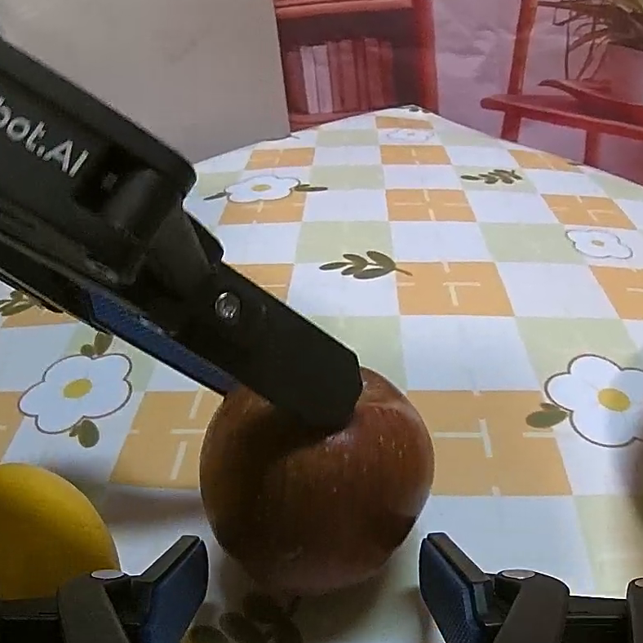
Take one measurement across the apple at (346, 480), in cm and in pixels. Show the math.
Real size ~ 5.2 cm
Edge pixels: (203, 502), (433, 468)
Size in pixels = sqrt((433 - 203)**2 + (502 - 468)**2) = 232 px
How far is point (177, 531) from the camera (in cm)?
19.7
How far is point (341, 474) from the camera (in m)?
0.12
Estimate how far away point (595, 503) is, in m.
0.19
